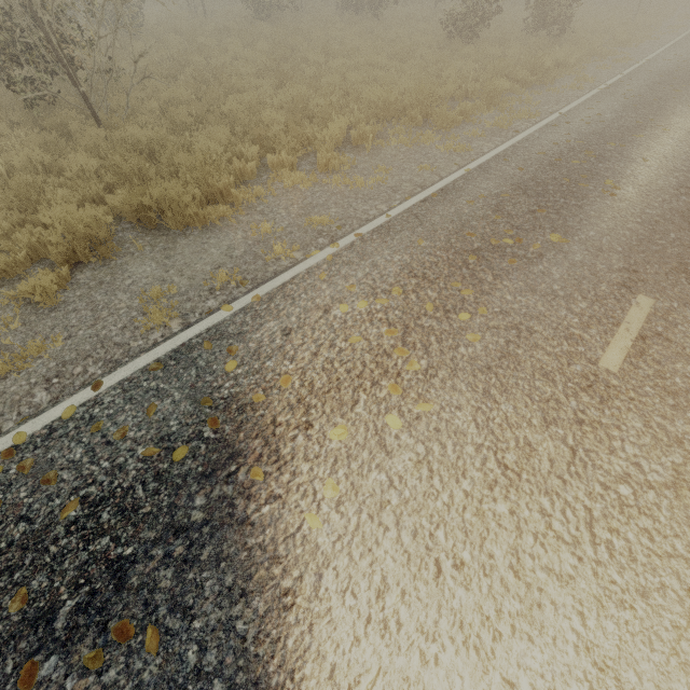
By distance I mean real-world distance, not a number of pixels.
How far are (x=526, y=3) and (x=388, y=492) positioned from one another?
71.1 ft

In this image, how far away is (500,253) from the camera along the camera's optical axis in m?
4.85

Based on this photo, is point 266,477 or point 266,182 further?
point 266,182

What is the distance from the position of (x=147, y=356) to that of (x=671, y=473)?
5.00m

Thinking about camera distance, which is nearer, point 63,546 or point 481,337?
point 63,546

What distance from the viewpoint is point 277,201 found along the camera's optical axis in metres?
6.29

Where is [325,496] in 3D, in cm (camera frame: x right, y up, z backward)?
(-16, -118, -268)

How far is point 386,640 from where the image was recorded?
214 centimetres

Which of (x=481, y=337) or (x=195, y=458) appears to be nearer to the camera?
(x=195, y=458)

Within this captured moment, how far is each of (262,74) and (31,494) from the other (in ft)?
45.2

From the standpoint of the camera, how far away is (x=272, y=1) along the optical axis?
17.7m

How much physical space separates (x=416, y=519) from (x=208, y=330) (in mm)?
2924

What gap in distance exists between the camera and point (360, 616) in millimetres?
2217

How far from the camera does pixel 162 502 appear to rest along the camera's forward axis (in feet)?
8.82

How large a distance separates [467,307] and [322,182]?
13.9 feet

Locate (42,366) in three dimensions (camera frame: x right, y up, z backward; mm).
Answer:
(-3359, -234, -3832)

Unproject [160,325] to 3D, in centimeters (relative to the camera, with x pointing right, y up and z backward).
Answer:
(-228, 25, -425)

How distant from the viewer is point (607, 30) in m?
17.7

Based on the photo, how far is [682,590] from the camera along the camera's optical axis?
2.33 m

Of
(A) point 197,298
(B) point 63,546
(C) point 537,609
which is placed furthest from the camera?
(A) point 197,298

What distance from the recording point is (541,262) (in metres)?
4.70

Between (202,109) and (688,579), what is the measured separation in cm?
1179

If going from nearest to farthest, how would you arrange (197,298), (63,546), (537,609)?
(537,609) → (63,546) → (197,298)
